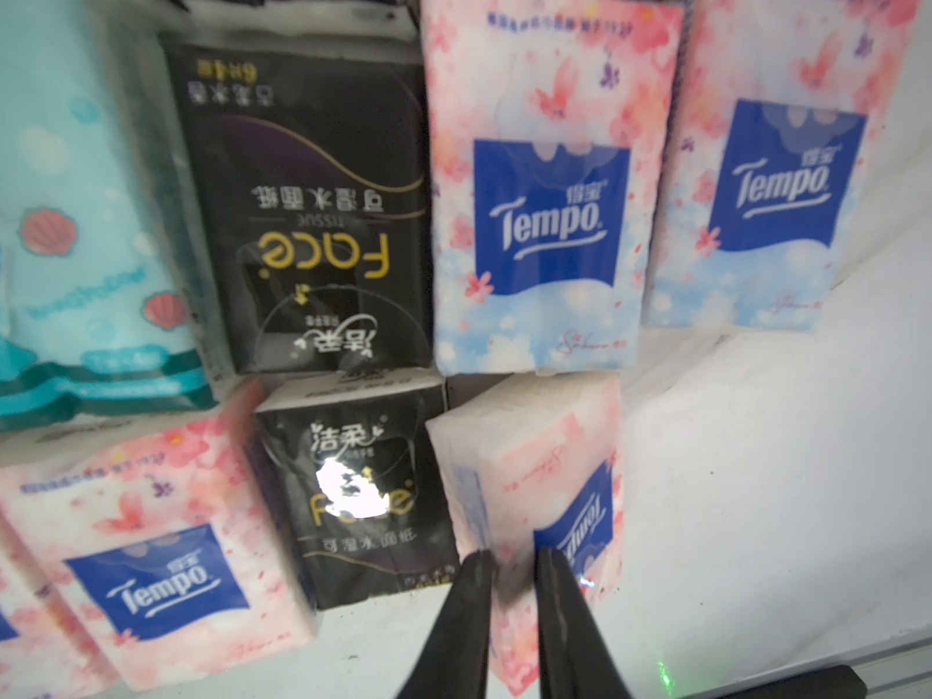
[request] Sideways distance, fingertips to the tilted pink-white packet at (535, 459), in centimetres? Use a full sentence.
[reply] The off-center distance of the tilted pink-white packet from the gripper centerline is 0.4 centimetres to the right.
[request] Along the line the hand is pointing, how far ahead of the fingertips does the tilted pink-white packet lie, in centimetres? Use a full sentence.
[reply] The along-axis distance from the fingertips to the tilted pink-white packet works out to 0.7 centimetres.
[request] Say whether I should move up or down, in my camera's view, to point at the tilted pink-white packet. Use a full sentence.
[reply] For the jaws to point directly at the tilted pink-white packet, the camera frame direction is up.
